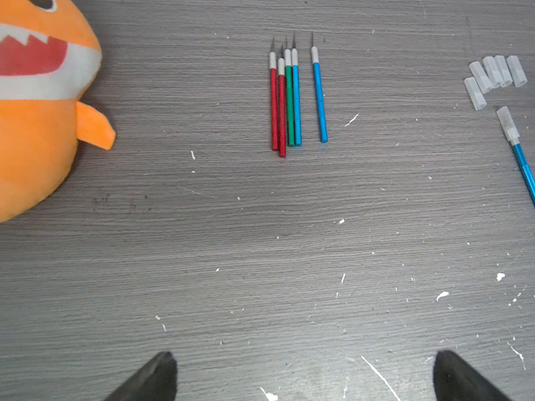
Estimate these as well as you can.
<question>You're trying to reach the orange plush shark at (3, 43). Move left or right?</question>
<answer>Left, as far as I can tell.</answer>
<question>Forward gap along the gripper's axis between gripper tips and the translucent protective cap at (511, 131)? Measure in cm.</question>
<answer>Around 28.3 cm forward.</answer>
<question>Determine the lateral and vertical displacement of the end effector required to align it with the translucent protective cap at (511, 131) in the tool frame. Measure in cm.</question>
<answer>The alignment correction needed for the translucent protective cap at (511, 131) in gripper coordinates is 26.3 cm to the right and 2.5 cm up.</answer>
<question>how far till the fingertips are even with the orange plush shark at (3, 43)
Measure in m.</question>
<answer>The orange plush shark at (3, 43): 0.182 m.</answer>
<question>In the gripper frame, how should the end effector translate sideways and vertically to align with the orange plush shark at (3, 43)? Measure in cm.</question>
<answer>To center the orange plush shark at (3, 43) on the tool axis, the gripper moves 23.2 cm to the left and 10.7 cm up.</answer>
